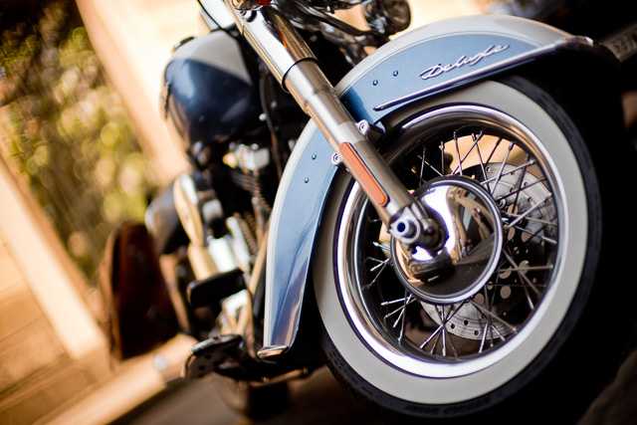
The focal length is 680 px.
<question>Report the depth value at the brake rotor at (514, 247). Use centimeters. A rough figure will do.</question>
<answer>about 105 centimetres</answer>
<question>Ranking the front fender at (375, 102) and the brown leather saddlebag at (134, 294) by distance from the camera, which comes out farther?</question>
<answer>the brown leather saddlebag</answer>
<question>Which object has the greater depth, the chrome wheel hub at (458, 246) or the fuel tank at (209, 94)?</question>
<answer>the fuel tank</answer>
